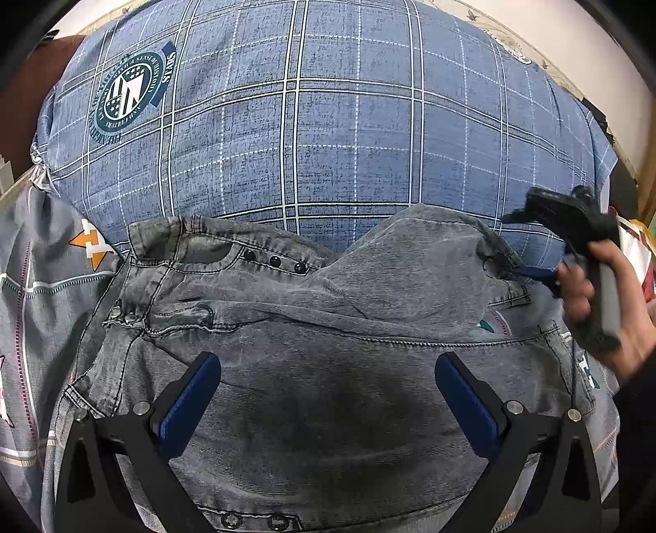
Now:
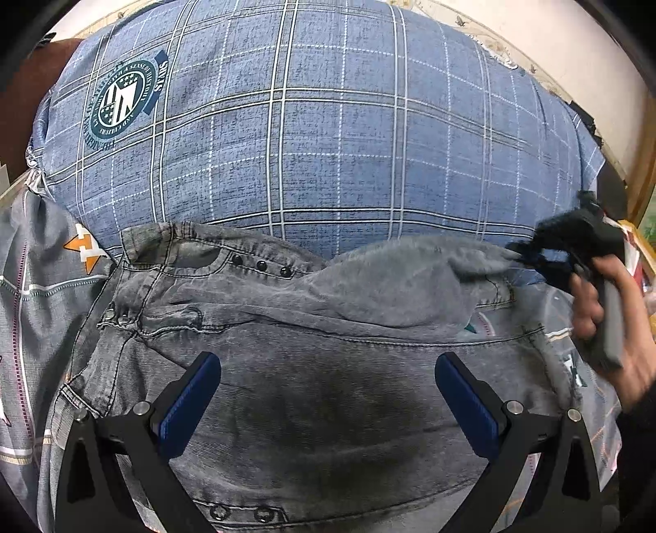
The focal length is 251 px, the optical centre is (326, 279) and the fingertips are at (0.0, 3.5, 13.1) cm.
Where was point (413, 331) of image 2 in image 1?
[431, 330]
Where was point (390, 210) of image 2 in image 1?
[407, 205]
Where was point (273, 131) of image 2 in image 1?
[287, 122]
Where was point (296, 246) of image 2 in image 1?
[311, 241]
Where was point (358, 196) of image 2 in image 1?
[375, 189]
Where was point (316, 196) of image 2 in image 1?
[332, 189]
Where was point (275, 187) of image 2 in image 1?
[290, 180]
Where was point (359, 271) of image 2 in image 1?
[372, 259]
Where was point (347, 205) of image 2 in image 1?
[364, 199]
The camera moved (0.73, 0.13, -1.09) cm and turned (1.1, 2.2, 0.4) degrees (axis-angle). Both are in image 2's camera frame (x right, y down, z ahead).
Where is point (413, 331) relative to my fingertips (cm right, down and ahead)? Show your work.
Match in image 1: (431, 330)
Lens distortion: small
Corrected for the turn = (431, 330) rotated by (-1.1, -2.2, -0.4) degrees = (421, 334)
Disparity in x = 421 − 413 = 8 px, too small to triangulate
Estimated depth ≈ 26.7 cm
Right of the camera ≈ 9.8 cm
Down from the camera ≈ 5.9 cm
Offset = (right, down, depth) − fingertips = (9.8, 5.9, 26.7) − (0.0, 3.5, 13.1) = (9.8, 2.4, 13.6) cm
If I closed now, would that point be between the fingertips? no
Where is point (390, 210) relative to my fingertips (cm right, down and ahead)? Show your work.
Match in image 1: (407, 205)
Lens distortion: small
Corrected for the turn = (407, 205) rotated by (-1.1, -2.2, -0.4) degrees = (396, 211)
Disparity in x = 396 − 390 = 6 px, too small to triangulate
Estimated depth ≈ 32.7 cm
Right of the camera ≈ 8.7 cm
Down from the camera ≈ -9.4 cm
Offset = (right, down, depth) − fingertips = (8.7, -9.4, 32.7) − (0.0, 3.5, 13.1) = (8.7, -12.9, 19.6) cm
If I closed now, would that point be between the fingertips? no
